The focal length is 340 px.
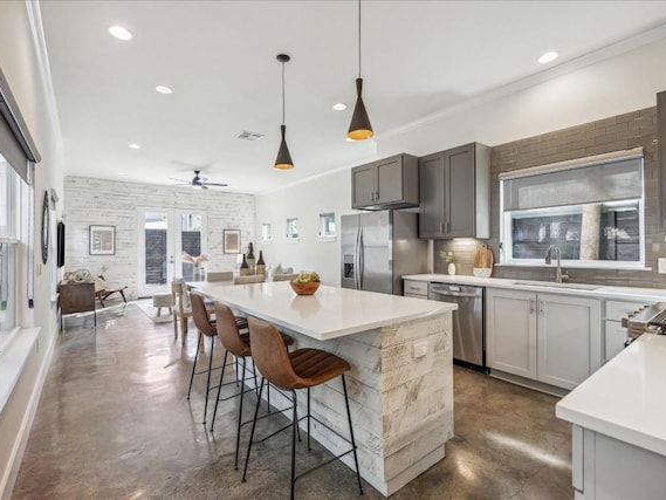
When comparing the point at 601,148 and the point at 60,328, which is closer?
the point at 601,148

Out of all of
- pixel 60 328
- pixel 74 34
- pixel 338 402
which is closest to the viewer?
pixel 338 402

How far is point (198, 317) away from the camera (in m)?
2.59

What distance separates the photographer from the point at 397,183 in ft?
13.7

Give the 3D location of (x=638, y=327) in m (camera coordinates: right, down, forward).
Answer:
(1.33, 0.34, 1.52)

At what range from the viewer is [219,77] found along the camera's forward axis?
343cm

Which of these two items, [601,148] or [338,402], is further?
[601,148]

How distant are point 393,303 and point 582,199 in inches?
93.5

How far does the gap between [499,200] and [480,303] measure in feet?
4.03

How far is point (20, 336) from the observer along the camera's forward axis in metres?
2.37

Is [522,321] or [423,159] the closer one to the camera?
[522,321]

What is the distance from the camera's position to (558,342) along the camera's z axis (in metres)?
2.89

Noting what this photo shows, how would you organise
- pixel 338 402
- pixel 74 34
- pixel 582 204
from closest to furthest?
1. pixel 338 402
2. pixel 74 34
3. pixel 582 204

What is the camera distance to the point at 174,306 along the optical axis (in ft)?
17.0

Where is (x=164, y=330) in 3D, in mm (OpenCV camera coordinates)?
(-2647, 1267, 5242)

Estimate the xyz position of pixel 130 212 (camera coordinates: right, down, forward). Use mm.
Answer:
(-4997, -920, 8219)

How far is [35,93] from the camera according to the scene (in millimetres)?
2720

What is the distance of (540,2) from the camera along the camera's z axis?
2.48 m

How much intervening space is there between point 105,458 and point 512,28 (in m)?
4.23

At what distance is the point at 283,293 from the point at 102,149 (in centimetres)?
496

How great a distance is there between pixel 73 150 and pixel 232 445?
595 cm

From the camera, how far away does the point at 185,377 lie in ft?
11.0

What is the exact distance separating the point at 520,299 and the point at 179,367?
11.5 feet
